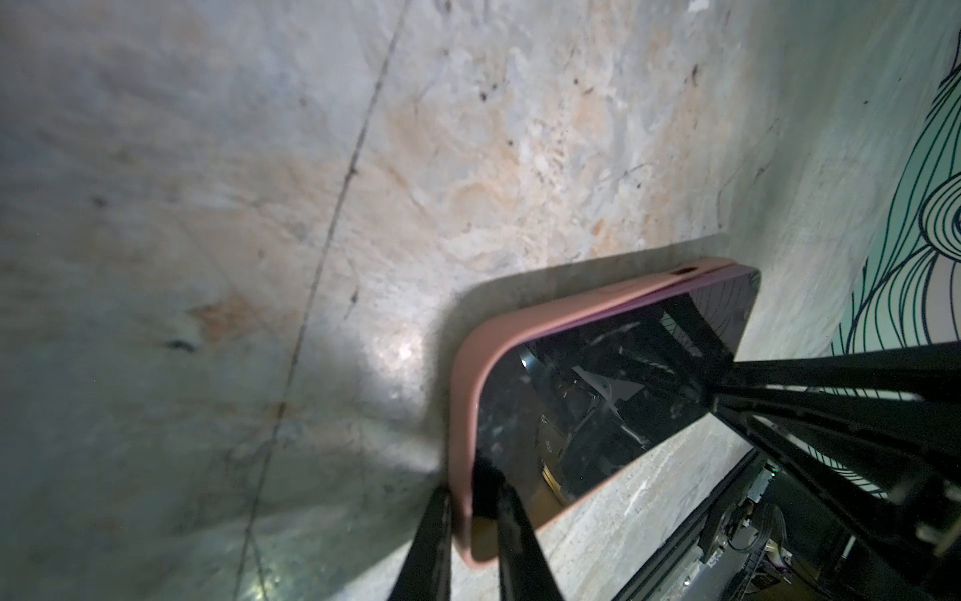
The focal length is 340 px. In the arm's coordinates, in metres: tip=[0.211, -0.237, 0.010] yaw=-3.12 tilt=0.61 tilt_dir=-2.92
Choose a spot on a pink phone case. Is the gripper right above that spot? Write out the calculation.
Pink phone case: at (518, 326)
Spot straight below the gripper: (470, 504)
Gap right in the picture ≈ 0.010 m
Gap up in the picture ≈ 0.049 m
Picture right, in the arm's axes = (cos(yaw), sin(yaw)) = (cos(-3.12), sin(-3.12)) = (-1.000, -0.022)
Picture up, in the arm's axes = (-sin(yaw), cos(yaw)) = (0.022, -1.000)
Move = gap right × picture right + gap up × picture up = 0.010 × (-1.000, -0.022) + 0.049 × (0.022, -1.000) = (-0.009, -0.049) m
Target = tip + move = (0.211, -0.237) + (-0.009, -0.049) = (0.202, -0.286) m
Length of the move = √((-0.009)² + (-0.049)²) = 0.050 m
Lined up (within 0.02 m)? 0.050 ≥ 0.02, so no
